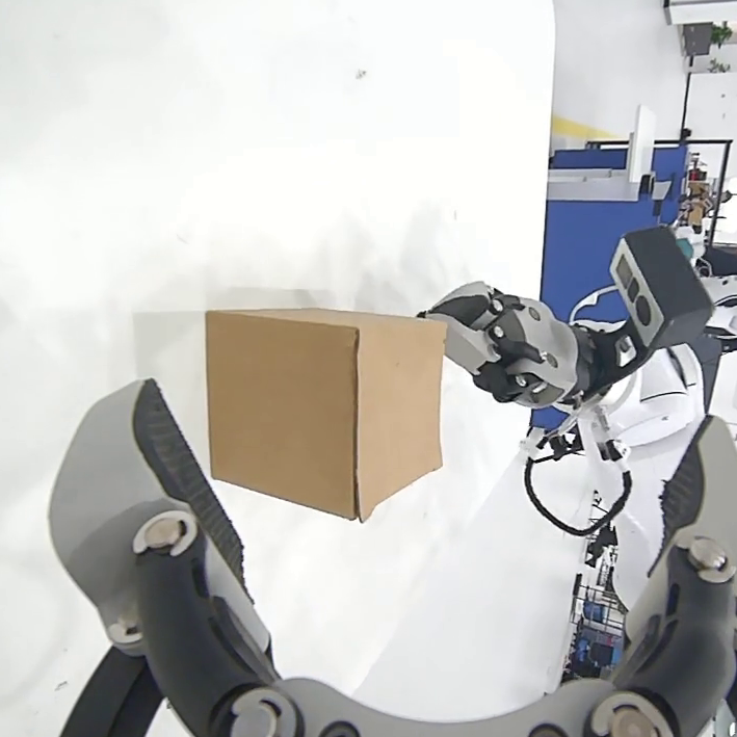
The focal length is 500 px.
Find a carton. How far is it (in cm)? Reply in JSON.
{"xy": [313, 402], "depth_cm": 20.5}
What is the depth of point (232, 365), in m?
0.22
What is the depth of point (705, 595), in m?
0.07
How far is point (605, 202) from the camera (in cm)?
112.2
